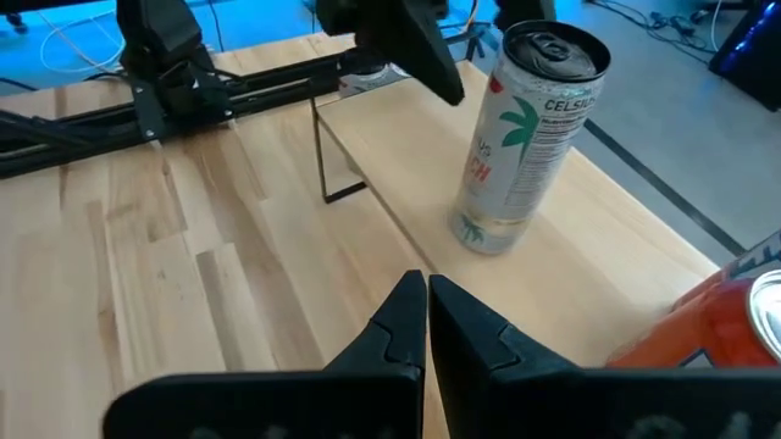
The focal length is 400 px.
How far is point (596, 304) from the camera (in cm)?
28.5
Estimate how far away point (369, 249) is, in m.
0.477
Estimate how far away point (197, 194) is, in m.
0.512
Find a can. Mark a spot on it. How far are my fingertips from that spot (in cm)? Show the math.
Where the fingertips would meet: at (436, 286), depth: about 10.9 cm
Can: at (543, 89), depth: about 19.5 cm
Ahead = object depth - fingertip depth = 19.5 - 10.9 = 8.6 cm
Right of the fingertips: about 6.1 cm
Down from the fingertips: about -8.3 cm
Straight-line distance = sqrt(ahead^2 + right^2 + down^2) = sqrt(8.6^2 + 6.1^2 + (-8.3)^2) = 13.4 cm
